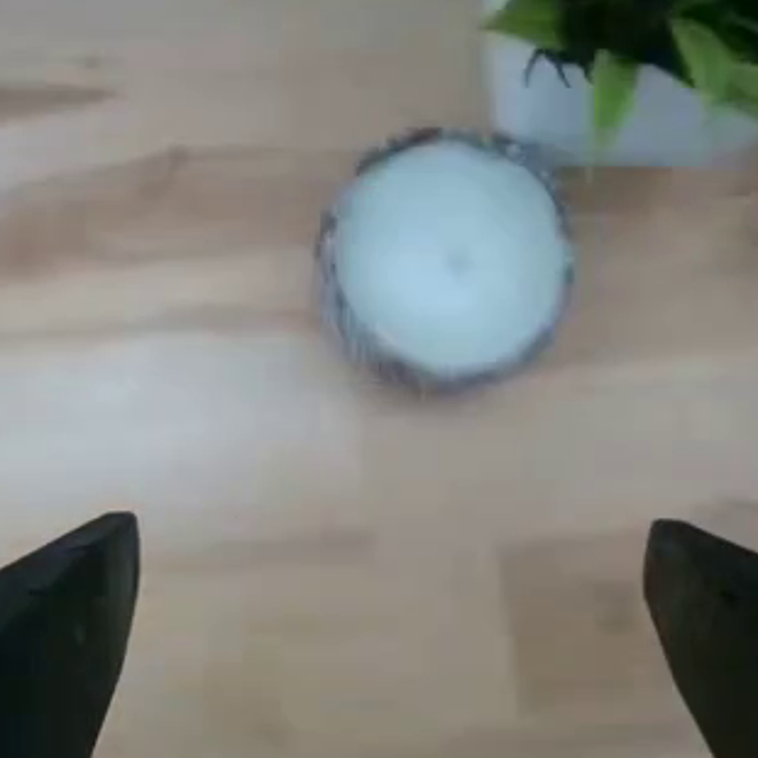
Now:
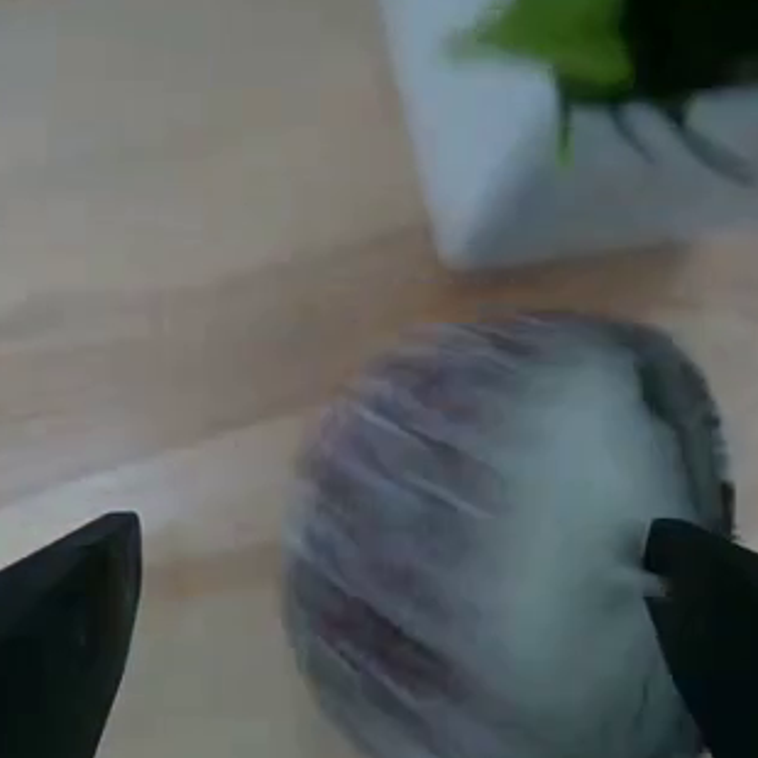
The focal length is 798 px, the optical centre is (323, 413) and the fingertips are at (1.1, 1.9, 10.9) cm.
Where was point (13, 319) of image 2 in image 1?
[233, 150]
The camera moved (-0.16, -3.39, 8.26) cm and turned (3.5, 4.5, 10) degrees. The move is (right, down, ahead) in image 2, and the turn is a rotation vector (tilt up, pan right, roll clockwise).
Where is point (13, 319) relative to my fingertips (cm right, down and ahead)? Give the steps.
In image 1: (233, 150)
Lens distortion: small
With the camera's turn undone = (233, 150) rotated by (-3.5, -4.5, -10) degrees = (131, 224)
Parallax in x = 131 - 13 = 118 px
Pixels from centre = 131 - 323 = -192 px
Depth = (focal length × move right - pixels from centre × move ahead) / parallax = (798 × (-0.16) - (-192) × 8.26) / 118 = (-127.68 - (-1585.92)) / 118 = 1458.24 / 118 = 12.4 cm
Right of the camera = (x - centre x) × depth / focal length = (13 - 323) × 12.4 / 798 = -4.8 cm
Down from the camera = (y - centre y) × depth / focal length = (319 - 413) × 12.4 / 798 = -1.5 cm
Offset = (right, down, depth) - fingertips = (-4.8, -1.5, 12.4) - (1.1, 1.9, 10.9) = (-5.9, -3.4, 1.5) cm
Would closing now pinch that exact spot? no
